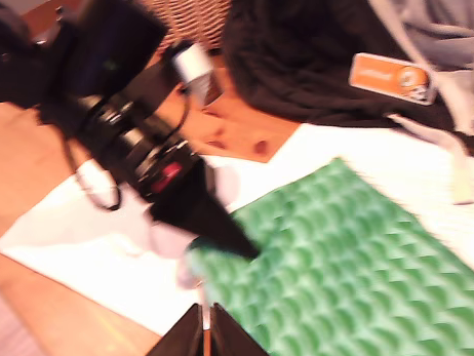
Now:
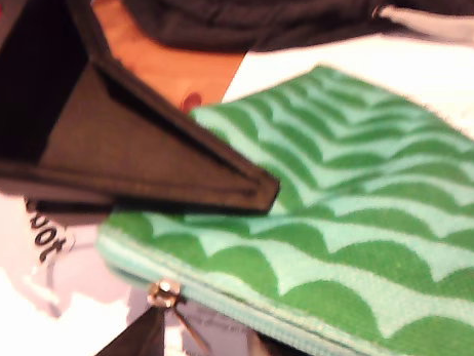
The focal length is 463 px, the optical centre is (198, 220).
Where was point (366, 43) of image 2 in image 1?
[378, 133]
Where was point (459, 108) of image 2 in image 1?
[419, 182]
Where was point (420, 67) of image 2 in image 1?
[406, 153]
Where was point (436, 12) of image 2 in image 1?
[422, 122]
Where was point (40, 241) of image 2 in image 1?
hidden
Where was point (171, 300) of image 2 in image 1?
moved
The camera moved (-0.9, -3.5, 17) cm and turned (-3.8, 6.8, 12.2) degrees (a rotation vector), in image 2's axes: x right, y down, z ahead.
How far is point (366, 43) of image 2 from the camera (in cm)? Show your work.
In image 1: (378, 133)
Lens distortion: small
Corrected for the turn = (378, 133) rotated by (3.8, -6.8, -12.2) degrees = (295, 75)
Shift in x = 295 - 366 = -71 px
Pixels from centre = 295 - 198 = 97 px
Depth = (focal length * move right - pixels from centre * move ahead) / shift = (463 * (-0.9) - 97 * 17) / (-71) = (-416.7 - 1649) / (-71) = -2065.7 / (-71) = 29.1 cm
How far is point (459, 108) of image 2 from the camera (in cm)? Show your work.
In image 1: (419, 182)
Lens distortion: small
Corrected for the turn = (419, 182) rotated by (3.8, -6.8, -12.2) degrees = (342, 115)
Shift in x = 342 - 459 = -117 px
Pixels from centre = 342 - 198 = 144 px
Depth = (focal length * move right - pixels from centre * move ahead) / shift = (463 * (-0.9) - 144 * 17) / (-117) = (-416.7 - 2448) / (-117) = -2864.7 / (-117) = 24.5 cm
